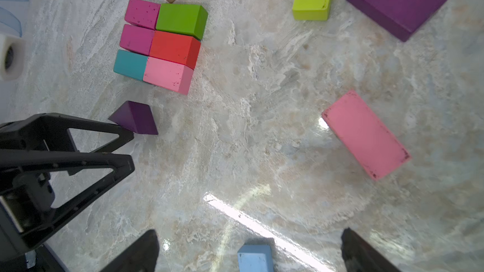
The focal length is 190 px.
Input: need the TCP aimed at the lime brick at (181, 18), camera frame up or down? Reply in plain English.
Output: That's a move up.
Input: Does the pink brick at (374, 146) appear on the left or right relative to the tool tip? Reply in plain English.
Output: From what I can see, right.
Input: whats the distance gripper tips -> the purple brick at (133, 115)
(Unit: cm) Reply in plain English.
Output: Something like 19.8 cm.
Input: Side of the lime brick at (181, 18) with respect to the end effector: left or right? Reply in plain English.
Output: I'd say left.
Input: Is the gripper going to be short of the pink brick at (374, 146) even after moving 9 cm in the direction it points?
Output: No.
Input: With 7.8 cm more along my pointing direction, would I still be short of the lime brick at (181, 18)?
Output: Yes.
